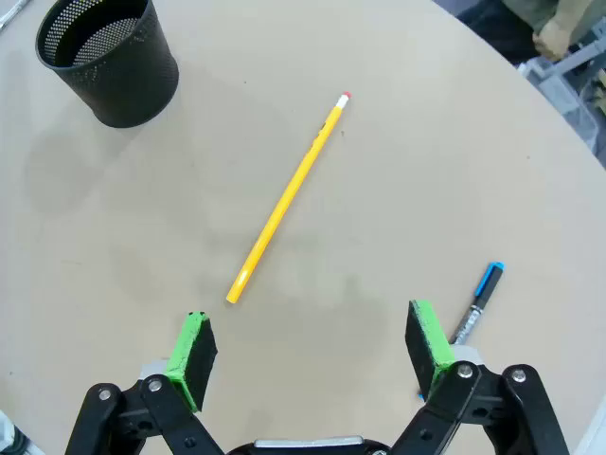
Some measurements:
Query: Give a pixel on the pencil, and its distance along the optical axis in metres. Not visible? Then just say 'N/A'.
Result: (289,199), 0.246 m
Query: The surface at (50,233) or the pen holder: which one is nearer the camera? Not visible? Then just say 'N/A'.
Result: the pen holder
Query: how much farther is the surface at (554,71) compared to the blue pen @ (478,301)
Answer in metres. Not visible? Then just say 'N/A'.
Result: roughly 0.919 m
